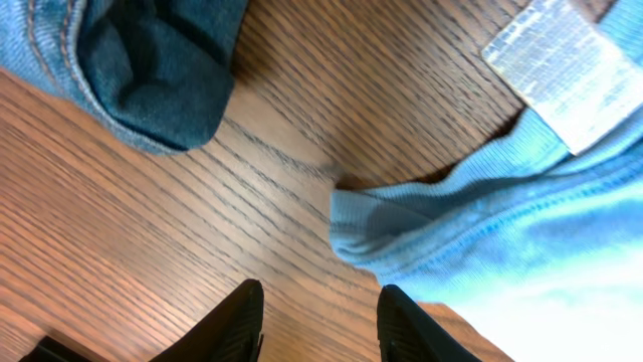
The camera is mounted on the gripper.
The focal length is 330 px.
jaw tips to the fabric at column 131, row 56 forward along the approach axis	1 centimeter
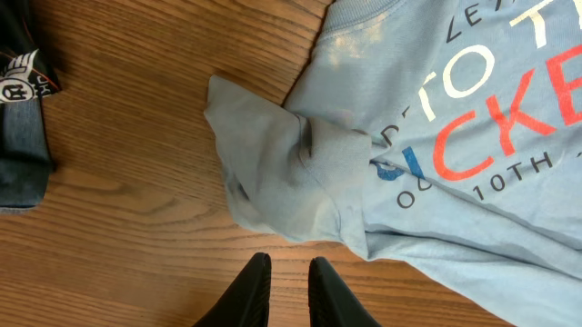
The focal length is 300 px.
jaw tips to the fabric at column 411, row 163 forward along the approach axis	14 centimeters
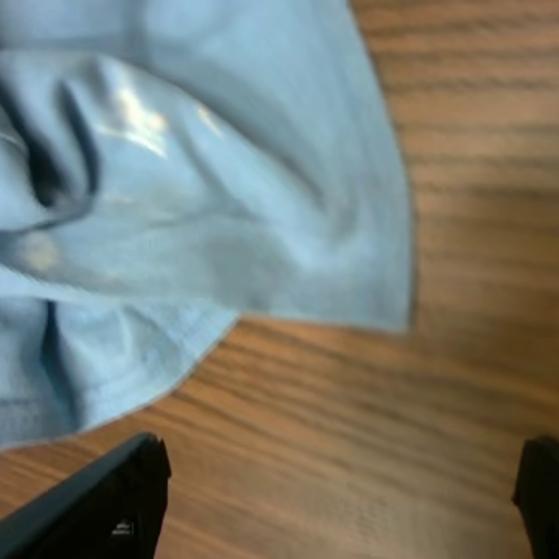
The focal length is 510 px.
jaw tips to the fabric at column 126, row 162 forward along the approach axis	10 centimeters
